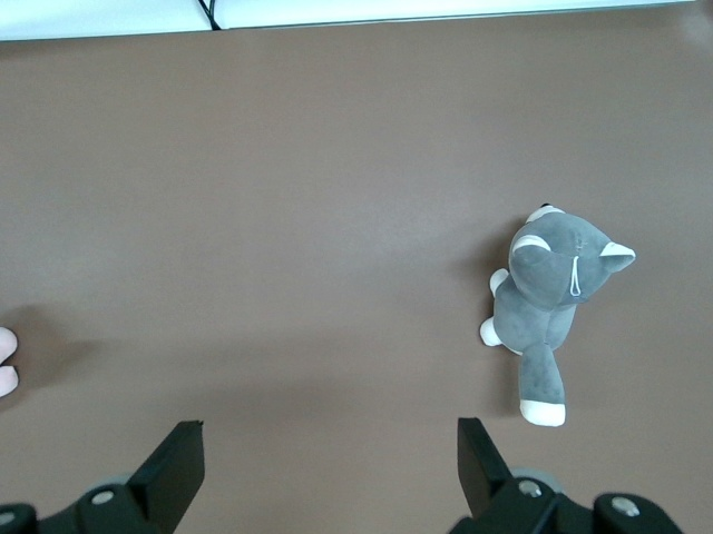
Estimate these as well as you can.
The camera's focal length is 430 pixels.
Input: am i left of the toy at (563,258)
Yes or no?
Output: yes
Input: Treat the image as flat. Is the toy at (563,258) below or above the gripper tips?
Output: above
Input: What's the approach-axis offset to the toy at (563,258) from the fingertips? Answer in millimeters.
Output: 323 millimeters
